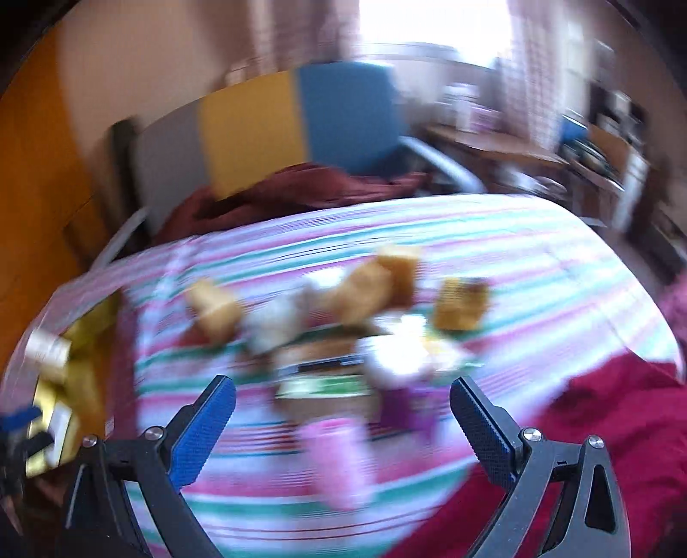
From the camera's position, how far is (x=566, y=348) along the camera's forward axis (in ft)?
0.735

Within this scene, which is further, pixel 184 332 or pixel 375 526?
pixel 184 332

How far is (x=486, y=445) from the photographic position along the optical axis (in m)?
0.071

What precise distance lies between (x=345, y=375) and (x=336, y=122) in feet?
2.976

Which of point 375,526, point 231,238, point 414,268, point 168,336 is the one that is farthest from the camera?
point 231,238

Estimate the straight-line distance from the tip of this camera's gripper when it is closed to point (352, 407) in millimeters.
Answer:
81

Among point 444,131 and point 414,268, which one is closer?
point 414,268

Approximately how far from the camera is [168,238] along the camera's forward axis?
568mm

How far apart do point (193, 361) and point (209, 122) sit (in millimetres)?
931

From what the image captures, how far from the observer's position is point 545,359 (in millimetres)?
222

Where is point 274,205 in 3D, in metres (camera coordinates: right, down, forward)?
(-0.150, -0.212, 0.548)

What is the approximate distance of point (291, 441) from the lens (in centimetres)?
20.6

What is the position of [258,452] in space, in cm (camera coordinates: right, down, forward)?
(-7.4, 13.5, 19.9)

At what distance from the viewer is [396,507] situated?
15.5 centimetres

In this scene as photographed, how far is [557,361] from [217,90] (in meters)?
1.425

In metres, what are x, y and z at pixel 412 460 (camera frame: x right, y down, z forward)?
(0.058, 0.130, 0.182)

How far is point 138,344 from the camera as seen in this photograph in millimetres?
301

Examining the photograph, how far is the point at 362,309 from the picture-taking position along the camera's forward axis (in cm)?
25.6

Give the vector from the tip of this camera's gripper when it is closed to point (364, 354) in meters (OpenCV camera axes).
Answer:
(0.018, 0.008, 0.085)

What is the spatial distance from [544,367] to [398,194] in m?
0.497

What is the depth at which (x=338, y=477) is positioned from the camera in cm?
14.2

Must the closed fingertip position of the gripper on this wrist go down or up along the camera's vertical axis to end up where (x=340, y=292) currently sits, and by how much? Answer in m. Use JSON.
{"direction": "up", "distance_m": 0.044}

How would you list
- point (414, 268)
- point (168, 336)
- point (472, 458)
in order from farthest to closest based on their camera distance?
point (168, 336) → point (414, 268) → point (472, 458)

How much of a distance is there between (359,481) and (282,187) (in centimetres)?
58.8

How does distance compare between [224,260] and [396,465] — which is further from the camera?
[224,260]

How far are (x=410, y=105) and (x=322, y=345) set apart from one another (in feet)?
4.238

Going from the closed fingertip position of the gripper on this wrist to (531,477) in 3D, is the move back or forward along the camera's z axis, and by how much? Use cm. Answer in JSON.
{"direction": "back", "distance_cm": 8.6}
